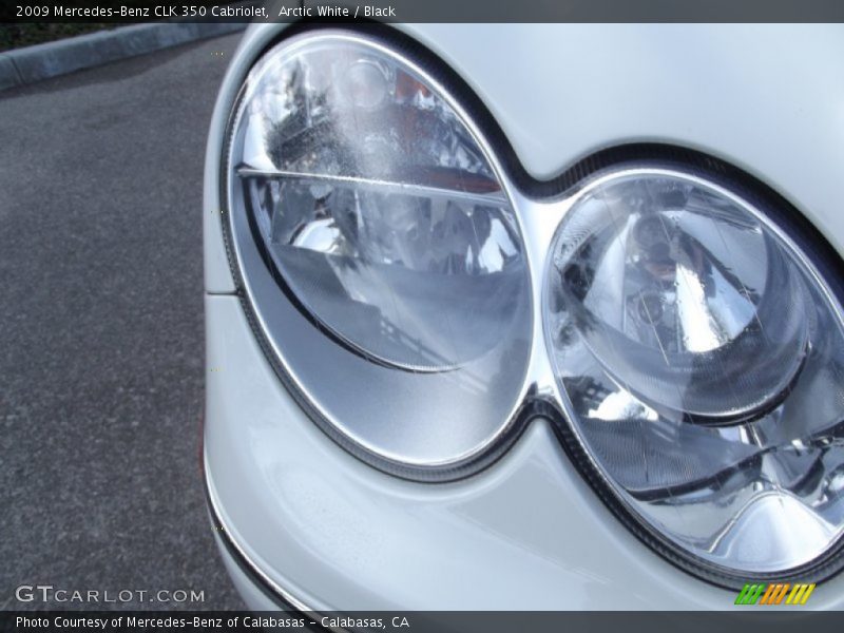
**Question:** Give me a length estimate for the round headlight lamp at <378, 252>.
**Answer:** 250 mm

**Question:** What distance is the round headlight lamp at <378, 252> from the camera at?
**Answer:** 591 mm

